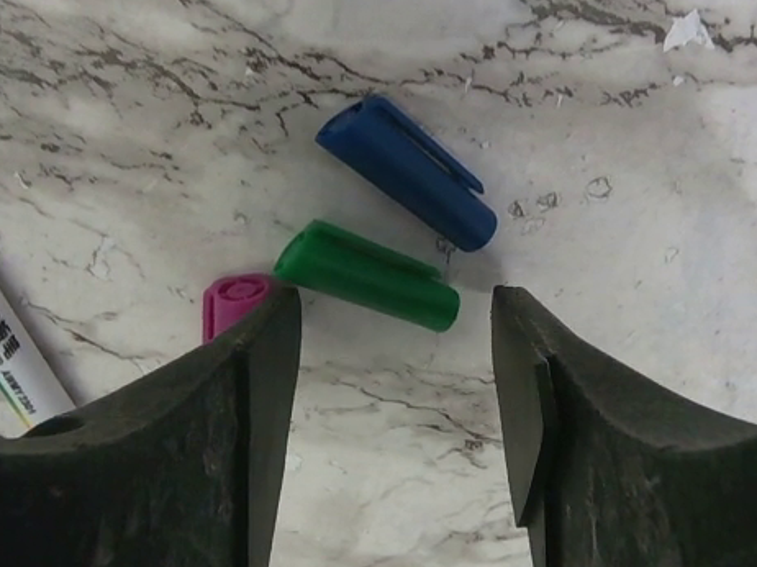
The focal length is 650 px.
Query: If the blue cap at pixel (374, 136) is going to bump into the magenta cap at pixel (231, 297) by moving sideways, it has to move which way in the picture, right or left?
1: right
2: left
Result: 2
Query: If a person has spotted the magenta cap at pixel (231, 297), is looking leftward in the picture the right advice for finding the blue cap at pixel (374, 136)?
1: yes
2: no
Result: 2
